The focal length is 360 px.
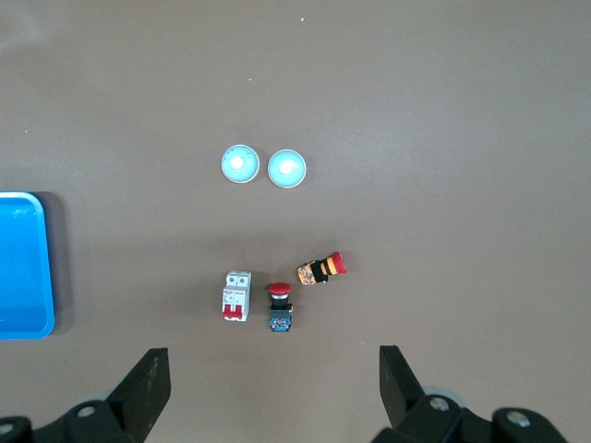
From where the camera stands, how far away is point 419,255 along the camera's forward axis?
61.1 cm

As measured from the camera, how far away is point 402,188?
60.1cm

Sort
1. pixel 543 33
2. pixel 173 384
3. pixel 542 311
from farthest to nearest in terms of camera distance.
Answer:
pixel 173 384 → pixel 542 311 → pixel 543 33

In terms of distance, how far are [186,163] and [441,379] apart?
589 millimetres

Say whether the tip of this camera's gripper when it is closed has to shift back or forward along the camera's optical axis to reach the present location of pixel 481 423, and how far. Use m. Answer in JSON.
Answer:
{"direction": "back", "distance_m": 0.061}

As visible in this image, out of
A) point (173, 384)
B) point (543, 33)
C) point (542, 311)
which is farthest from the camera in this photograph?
point (173, 384)

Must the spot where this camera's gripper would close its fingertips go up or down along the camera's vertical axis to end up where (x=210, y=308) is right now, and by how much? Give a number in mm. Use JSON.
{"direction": "down", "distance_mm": 94}

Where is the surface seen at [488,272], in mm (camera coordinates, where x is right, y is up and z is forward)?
(326, -85, 609)

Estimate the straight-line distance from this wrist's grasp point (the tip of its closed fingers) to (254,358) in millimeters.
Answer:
521

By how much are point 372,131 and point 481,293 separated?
0.34m

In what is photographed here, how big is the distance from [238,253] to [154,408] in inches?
19.45

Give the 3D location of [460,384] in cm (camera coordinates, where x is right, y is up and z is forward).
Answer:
(29.0, -28.9, 63.3)

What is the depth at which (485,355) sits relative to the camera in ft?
2.05

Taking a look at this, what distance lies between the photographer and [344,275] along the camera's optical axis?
621mm

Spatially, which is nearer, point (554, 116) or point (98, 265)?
point (554, 116)

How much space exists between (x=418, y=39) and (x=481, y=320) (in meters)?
0.49

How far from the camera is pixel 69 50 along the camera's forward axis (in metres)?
0.60

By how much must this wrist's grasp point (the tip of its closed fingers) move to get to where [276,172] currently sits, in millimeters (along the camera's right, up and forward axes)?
(-23, 141, 405)

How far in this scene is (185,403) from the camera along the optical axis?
662 millimetres

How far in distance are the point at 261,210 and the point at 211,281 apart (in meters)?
0.15

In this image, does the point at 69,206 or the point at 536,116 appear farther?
the point at 69,206

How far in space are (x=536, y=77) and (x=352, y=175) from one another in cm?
33.3

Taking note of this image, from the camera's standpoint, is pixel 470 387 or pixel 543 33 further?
pixel 470 387

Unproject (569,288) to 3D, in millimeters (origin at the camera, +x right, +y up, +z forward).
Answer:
(464, -112, 605)

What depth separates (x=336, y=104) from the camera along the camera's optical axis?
59.1 centimetres

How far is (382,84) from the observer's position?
0.58 metres

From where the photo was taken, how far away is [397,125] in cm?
59.0
